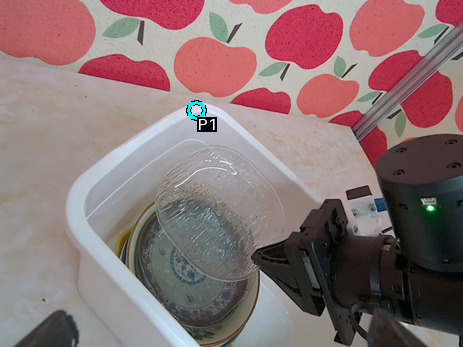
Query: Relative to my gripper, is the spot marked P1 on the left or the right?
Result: left
